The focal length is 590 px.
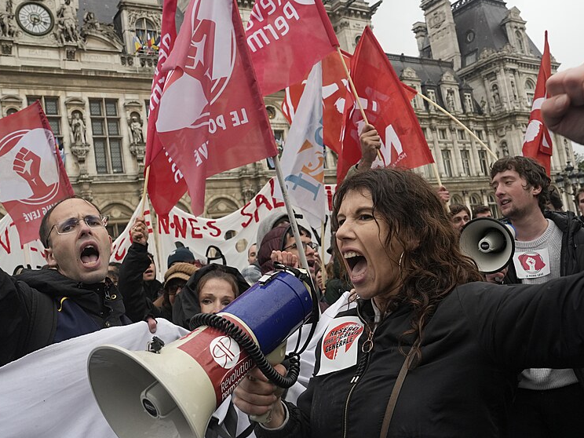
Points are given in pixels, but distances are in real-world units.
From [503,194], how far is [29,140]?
20.1 feet

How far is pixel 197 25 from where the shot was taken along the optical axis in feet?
16.2

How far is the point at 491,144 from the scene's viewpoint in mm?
37628

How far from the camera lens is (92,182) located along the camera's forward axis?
19642mm

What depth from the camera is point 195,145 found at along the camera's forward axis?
189 inches

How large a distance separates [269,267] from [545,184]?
6.68ft

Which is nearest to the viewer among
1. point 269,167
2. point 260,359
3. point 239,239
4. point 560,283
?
point 560,283

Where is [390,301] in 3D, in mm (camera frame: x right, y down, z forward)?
(318, 264, 1900)

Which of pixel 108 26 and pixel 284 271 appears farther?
pixel 108 26

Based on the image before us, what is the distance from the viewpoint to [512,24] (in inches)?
1631

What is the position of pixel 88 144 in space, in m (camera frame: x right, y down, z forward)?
(-6.92, -2.52, 20.02)

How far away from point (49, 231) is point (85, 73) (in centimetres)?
1895

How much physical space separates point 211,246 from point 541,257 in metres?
7.09

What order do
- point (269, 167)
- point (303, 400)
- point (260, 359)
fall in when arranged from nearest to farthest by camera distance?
point (260, 359)
point (303, 400)
point (269, 167)

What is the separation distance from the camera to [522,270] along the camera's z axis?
3.39m

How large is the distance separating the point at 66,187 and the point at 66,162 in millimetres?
13154

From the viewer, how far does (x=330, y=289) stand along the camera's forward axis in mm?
5210

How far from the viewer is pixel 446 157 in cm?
3528

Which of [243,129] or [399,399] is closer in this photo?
[399,399]

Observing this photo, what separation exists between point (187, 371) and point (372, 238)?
0.72 m

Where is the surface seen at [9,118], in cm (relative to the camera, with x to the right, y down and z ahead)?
(-359, -127, 749)

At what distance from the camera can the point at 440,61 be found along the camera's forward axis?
40.1 m

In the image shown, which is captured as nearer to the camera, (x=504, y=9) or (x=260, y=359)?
(x=260, y=359)
